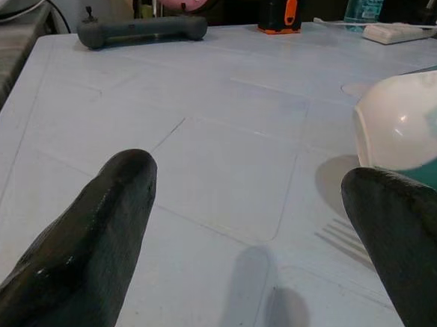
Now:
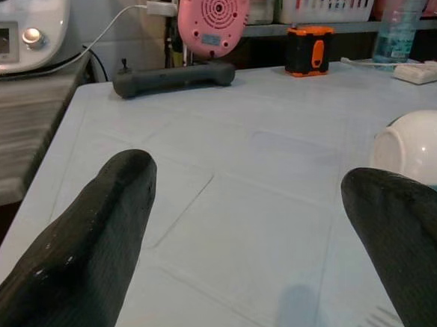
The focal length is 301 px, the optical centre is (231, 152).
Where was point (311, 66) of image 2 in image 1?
[284, 24]
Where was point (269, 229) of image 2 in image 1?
[239, 162]
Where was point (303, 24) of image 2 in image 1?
out of view
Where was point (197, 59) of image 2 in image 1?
[168, 12]
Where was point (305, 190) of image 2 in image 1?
[274, 130]
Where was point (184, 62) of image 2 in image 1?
[154, 15]
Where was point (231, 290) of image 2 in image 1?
[202, 210]
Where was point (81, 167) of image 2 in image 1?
[47, 111]
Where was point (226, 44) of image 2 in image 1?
out of view
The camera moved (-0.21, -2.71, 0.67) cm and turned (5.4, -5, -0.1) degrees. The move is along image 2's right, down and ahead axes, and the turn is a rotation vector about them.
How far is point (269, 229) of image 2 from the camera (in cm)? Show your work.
Match in image 1: (239, 162)
Lens distortion: small
With the camera's turn undone = (239, 162) rotated by (-5.4, 5, 0.1) degrees = (266, 191)
Disparity in y = 191 - 229 = -38 px
Pixels from centre = 191 - 152 = 39 px
Depth = (focal length * move down - pixels from centre * move ahead) / disparity = (301 * (-2.71) - 39 * 0.67) / (-38) = (-815.71 - 26.13) / (-38) = -841.84 / (-38) = 22.2 cm
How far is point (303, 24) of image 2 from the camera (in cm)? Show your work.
Match in image 1: out of view, so can't triangulate
Depth ~ 63.9 cm
